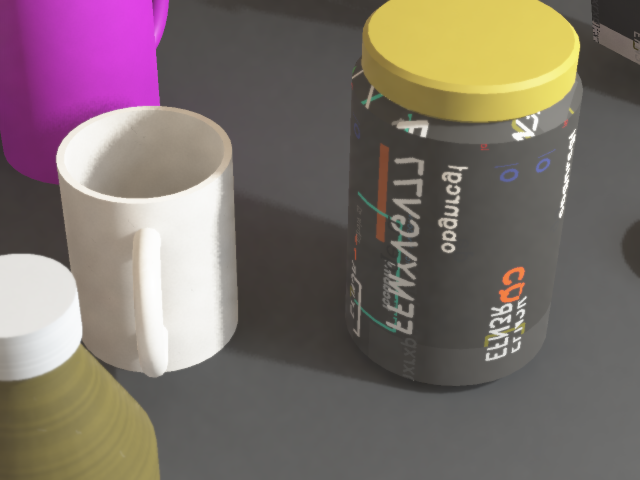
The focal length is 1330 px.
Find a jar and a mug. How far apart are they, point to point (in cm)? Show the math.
Jar: at (458, 184), depth ≈ 46.8 cm
Mug: at (151, 236), depth ≈ 48.9 cm
Offset across the image ≈ 11.2 cm
Depth offset = 48.9 − 46.8 = 2.1 cm
Total distance = √(offset across the image² + depth offset²) = √(11.2² + 2.1²) = 11.4 cm
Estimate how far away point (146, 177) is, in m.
0.559
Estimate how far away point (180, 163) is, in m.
0.553
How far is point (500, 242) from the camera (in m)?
0.485
